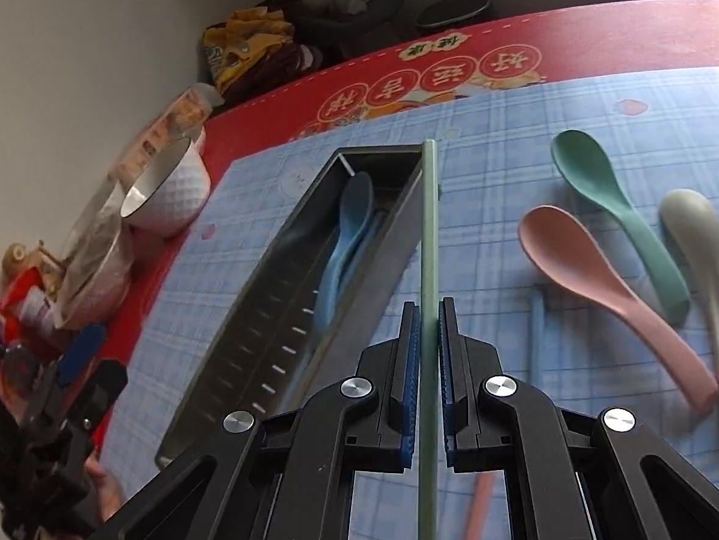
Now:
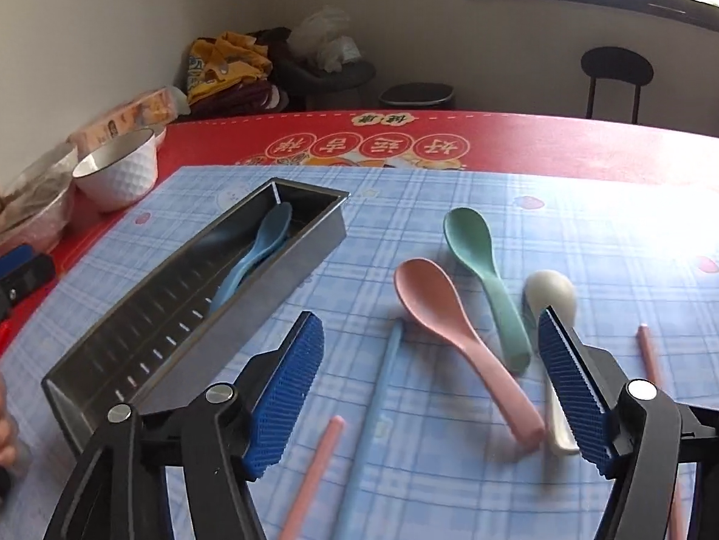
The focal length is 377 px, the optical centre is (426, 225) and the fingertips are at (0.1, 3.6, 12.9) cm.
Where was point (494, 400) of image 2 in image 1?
[663, 366]
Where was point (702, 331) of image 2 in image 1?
out of view
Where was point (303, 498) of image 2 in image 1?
[475, 520]
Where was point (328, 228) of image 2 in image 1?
[421, 192]
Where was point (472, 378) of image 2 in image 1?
[634, 342]
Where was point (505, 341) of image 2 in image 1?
[660, 288]
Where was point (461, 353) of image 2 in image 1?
[621, 318]
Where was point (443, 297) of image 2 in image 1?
[580, 249]
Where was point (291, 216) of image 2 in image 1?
[372, 188]
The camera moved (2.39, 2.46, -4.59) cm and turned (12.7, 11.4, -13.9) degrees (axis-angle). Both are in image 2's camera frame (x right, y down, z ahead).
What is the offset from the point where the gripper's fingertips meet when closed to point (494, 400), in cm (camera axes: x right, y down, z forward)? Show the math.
Same point in image 1: (663, 366)
Lens distortion: too large to triangulate
Estimated depth ≈ 17.8 cm
Right of the camera ≈ 3.5 cm
Down from the camera ≈ 9.0 cm
From the fingertips = (right, down, depth) - fingertips = (3.5, 9.0, 17.8) - (0.1, 3.6, 12.9) = (3.4, 5.4, 4.9) cm
Between the fingers? no
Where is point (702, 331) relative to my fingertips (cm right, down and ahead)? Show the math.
Same point in image 1: out of view, so can't triangulate
Estimated depth ≈ 20.9 cm
Right of the camera ≈ 19.9 cm
Down from the camera ≈ 7.6 cm
From the fingertips = (right, down, depth) - fingertips = (19.9, 7.6, 20.9) - (0.1, 3.6, 12.9) = (19.8, 4.0, 8.0) cm
Between the fingers? no
